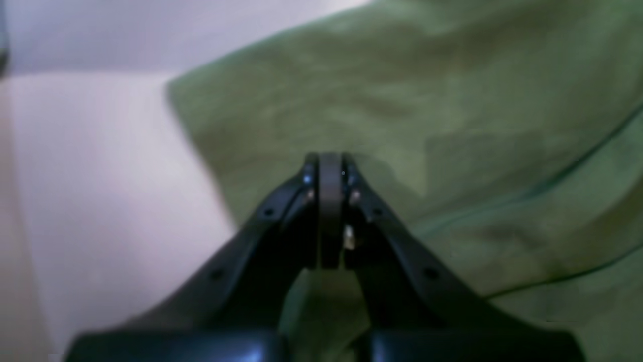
Q: What's the distance to the spot at 531,269 from the camera position (m)? A rough figure will do.
A: Roughly 0.12 m
Q: depth from camera for the t-shirt located at 452,101
In m, please. A rough figure will do.
A: Roughly 0.11 m
Q: How far off is the spot at 208,98 from whoever took this picture (m)? A rough figure will do.
A: Roughly 0.12 m
Q: Is the distance from the camera to the spot at 602,126 greater than the distance to the spot at 15,49?
A: Nope
Q: Give an estimate of the distance between the spot at 15,49 and the t-shirt located at 452,101. In m, please. A rough figure will do.
A: Roughly 0.21 m
Q: So how far away from us is the spot at 266,144 in this picture (m)? A rough figure will do.
A: Roughly 0.12 m
Q: The spot at 208,98 is how far from the spot at 134,53 (m)? A rough figure will do.
A: Roughly 0.04 m
